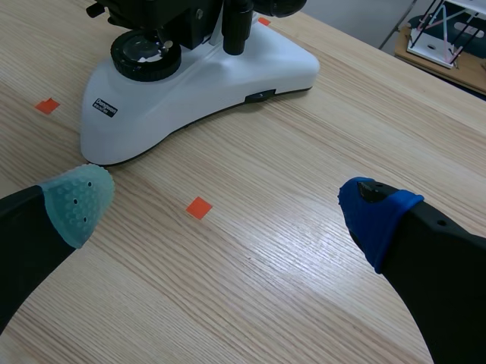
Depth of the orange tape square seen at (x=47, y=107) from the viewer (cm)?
33.5 cm
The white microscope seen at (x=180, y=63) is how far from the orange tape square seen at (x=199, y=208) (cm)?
14.5 cm
